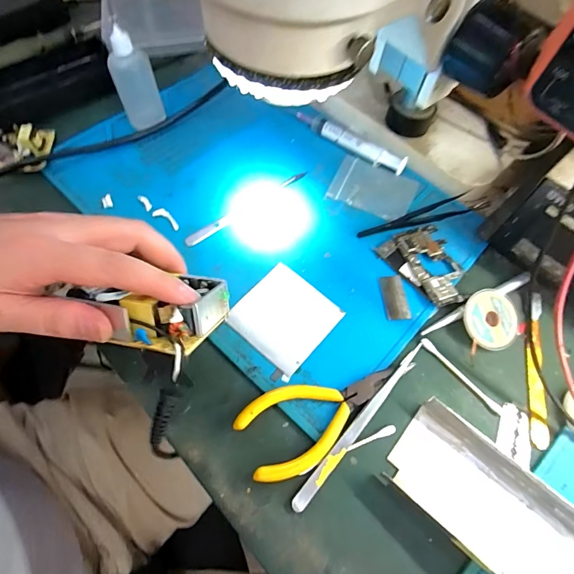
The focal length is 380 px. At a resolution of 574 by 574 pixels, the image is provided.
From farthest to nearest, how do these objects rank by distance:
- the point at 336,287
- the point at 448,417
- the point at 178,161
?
the point at 178,161 > the point at 336,287 > the point at 448,417

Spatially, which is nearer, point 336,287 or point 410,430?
point 410,430

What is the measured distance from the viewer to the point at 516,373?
10.98 inches

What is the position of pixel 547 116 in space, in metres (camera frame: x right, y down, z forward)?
(0.146, -0.095, 0.211)

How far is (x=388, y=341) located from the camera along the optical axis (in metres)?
0.283

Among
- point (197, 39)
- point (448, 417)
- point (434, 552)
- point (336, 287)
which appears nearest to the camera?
point (434, 552)

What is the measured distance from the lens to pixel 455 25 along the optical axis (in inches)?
9.46

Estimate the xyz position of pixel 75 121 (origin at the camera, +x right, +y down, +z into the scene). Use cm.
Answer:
(-20.9, -16.4, 37.3)

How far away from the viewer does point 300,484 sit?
9.32 inches

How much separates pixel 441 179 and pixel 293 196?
5.47 inches

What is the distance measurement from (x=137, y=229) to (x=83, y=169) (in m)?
0.159

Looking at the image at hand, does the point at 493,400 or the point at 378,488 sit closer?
the point at 378,488

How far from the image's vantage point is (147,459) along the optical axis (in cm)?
41.7

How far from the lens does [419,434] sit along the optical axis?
25.6cm

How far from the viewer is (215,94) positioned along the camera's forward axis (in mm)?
392

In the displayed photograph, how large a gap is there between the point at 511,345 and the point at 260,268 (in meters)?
0.201

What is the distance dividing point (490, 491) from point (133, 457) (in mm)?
349

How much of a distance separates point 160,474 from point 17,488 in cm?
13.1

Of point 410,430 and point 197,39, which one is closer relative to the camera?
point 410,430

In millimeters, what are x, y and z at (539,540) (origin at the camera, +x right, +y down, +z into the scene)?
(148, 149, 221)

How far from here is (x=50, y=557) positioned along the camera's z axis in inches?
12.57

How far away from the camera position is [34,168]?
334 mm

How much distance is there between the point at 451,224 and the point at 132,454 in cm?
40.5
